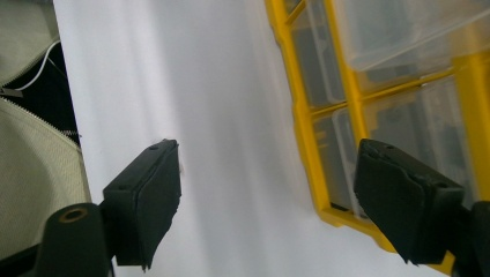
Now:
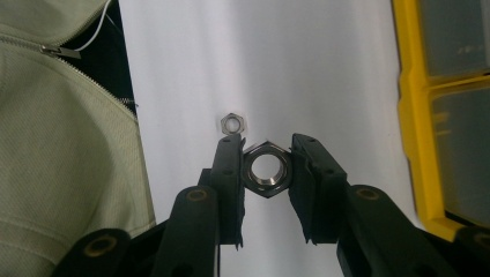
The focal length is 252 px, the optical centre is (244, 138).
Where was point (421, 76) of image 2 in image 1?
[304, 106]
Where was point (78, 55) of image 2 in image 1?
[20, 94]
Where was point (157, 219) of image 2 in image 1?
hidden
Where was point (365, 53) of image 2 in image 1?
[267, 90]
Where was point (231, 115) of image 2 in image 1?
[164, 140]
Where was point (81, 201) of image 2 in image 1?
[20, 229]
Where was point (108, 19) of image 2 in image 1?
[50, 62]
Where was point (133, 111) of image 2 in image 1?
[76, 141]
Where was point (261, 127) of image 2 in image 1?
[191, 149]
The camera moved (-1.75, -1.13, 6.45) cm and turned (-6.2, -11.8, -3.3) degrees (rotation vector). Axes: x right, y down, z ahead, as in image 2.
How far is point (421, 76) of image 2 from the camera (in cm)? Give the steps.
Match in image 1: (304, 106)
Lens distortion: small
Corrected for the turn = (304, 106) rotated by (6.2, 11.8, 3.3) degrees = (367, 80)
Disparity in x = 367 - 421 = -54 px
Pixels from centre = 367 - 244 = 123 px
Depth = (focal length * move right - pixels from centre * move ahead) / disparity = (252 * (-1.75) - 123 * 6.45) / (-54) = (-441 - 793.35) / (-54) = -1234.35 / (-54) = 22.9 cm
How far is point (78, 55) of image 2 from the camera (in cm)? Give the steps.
Match in image 1: (20, 94)
Lens distortion: small
Corrected for the turn = (20, 94) rotated by (6.2, 11.8, 3.3) degrees = (98, 63)
Disparity in x = 98 - 78 = 20 px
Pixels from centre = 98 - 244 = -146 px
Depth = (focal length * move right - pixels from centre * move ahead) / disparity = (252 * (-1.75) - (-146) * 6.45) / 20 = (-441 - (-941.7)) / 20 = 500.7 / 20 = 25.0 cm
